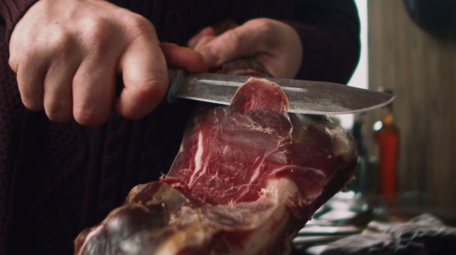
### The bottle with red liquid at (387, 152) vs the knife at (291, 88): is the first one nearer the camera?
No

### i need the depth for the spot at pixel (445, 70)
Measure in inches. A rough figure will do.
It's roughly 65 in from the lens.

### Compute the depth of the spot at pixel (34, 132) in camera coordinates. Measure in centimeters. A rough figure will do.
Around 54 cm.

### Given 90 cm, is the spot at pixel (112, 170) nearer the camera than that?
Yes

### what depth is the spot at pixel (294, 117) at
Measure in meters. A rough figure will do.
0.46 m, roughly.

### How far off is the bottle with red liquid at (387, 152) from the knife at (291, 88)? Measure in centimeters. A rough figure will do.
Looks like 102 cm.

